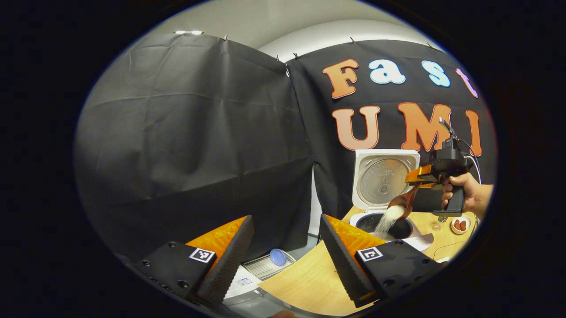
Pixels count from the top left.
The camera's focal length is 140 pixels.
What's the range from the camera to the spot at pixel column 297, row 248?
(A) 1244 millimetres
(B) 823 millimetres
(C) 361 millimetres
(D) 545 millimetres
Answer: (A)
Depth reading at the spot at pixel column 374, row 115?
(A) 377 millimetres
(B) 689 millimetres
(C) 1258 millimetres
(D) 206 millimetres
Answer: (B)
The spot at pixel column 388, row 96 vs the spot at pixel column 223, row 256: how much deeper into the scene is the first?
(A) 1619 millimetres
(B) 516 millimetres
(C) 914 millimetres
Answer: (B)
